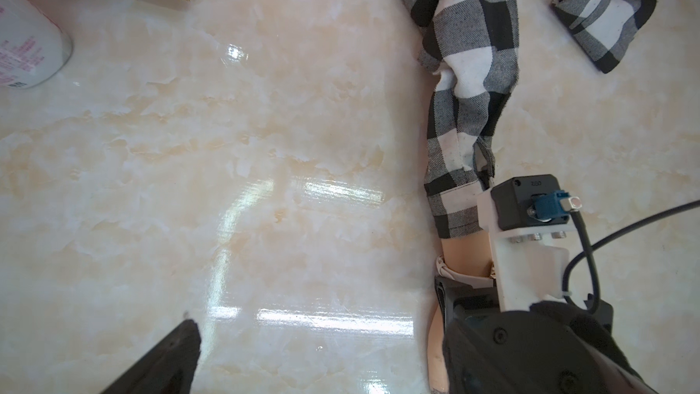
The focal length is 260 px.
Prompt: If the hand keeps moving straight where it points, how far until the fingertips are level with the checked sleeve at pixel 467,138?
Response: 15.7 cm or so.

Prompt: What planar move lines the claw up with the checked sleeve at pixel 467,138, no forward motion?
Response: 12.3 cm to the right and 2.0 cm up to line up with the checked sleeve at pixel 467,138.

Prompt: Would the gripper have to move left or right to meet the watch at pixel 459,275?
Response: Right, I think.

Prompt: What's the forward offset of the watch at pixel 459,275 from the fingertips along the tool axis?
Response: Looks like 11.1 cm.

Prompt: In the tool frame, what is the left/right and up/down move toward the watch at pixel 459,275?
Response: To line the gripper up with the watch at pixel 459,275 in its own frame, it should move 12.0 cm to the right and 8.4 cm down.

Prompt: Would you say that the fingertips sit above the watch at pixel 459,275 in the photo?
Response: No.

